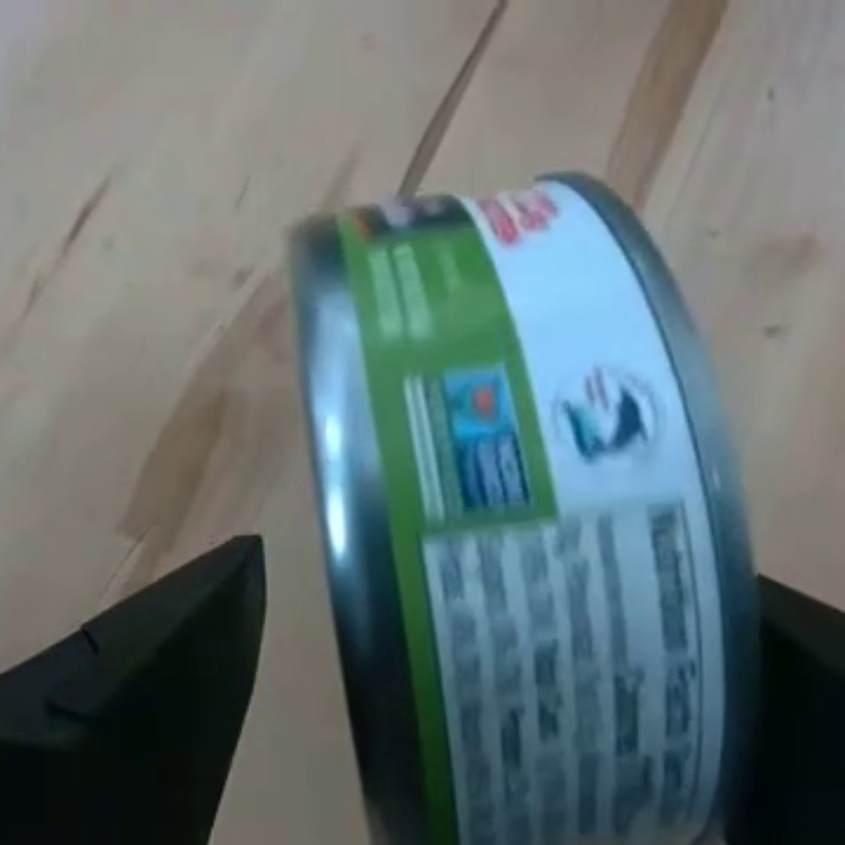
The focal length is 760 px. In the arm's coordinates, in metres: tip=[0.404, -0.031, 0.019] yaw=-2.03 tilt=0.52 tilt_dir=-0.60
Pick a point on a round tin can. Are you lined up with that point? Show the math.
Round tin can: pixel (536, 529)
Spot straight below the gripper: (459, 562)
Error right in the picture: about 0.000 m
Error up in the picture: about 0.003 m
Picture right, in the arm's axes = (cos(yaw), sin(yaw)) = (cos(-2.03), sin(-2.03)) = (-0.443, -0.896)
Picture up, in the arm's axes = (-sin(yaw), cos(yaw)) = (0.896, -0.443)
Move = error right * picture right + error up * picture up = 0.000 * (-0.443, -0.896) + 0.003 * (0.896, -0.443) = (0.003, -0.001) m
Target = tip + move = (0.404, -0.031) + (0.003, -0.001) = (0.407, -0.032) m
Length of the move = sqrt(0.003^2 + (-0.001)^2) = 0.003 m
Lined up (within 0.02 m)? 0.003 < 0.02, so yes
